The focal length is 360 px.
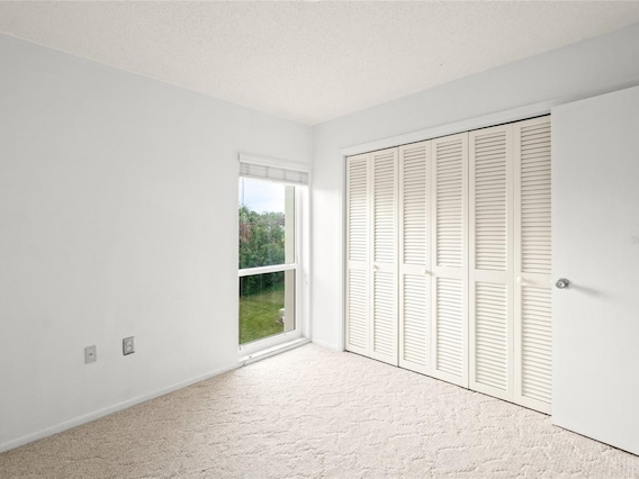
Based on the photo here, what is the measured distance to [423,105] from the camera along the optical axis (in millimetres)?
3013

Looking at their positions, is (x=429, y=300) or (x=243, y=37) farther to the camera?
(x=429, y=300)

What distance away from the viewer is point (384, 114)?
3.28 metres

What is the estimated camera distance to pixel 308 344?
3.88 m

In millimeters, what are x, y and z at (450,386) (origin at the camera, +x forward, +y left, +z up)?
(2849, -1038, -1167)

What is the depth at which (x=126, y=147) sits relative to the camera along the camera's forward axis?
2.53 m

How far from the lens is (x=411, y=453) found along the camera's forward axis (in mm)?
2036

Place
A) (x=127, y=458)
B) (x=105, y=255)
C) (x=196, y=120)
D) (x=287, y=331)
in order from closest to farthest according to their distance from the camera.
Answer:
1. (x=127, y=458)
2. (x=105, y=255)
3. (x=196, y=120)
4. (x=287, y=331)

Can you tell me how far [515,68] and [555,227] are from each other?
1.16 meters

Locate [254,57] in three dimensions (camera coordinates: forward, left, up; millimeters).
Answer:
(2393, 439, 1227)

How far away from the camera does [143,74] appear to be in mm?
2608

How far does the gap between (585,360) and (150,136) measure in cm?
327

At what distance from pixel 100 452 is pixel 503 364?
2687mm

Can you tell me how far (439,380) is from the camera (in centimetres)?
295

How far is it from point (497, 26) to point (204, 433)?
3.02 m

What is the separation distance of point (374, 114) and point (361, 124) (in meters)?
0.16

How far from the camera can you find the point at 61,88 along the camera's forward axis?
2.24 metres

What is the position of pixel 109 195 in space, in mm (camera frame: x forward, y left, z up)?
(2447, 1465, 310)

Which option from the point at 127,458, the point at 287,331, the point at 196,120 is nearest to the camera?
the point at 127,458

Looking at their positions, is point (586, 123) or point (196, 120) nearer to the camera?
point (586, 123)

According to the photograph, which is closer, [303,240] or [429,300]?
[429,300]

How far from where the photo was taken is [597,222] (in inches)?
83.4

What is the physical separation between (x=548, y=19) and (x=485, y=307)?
188cm
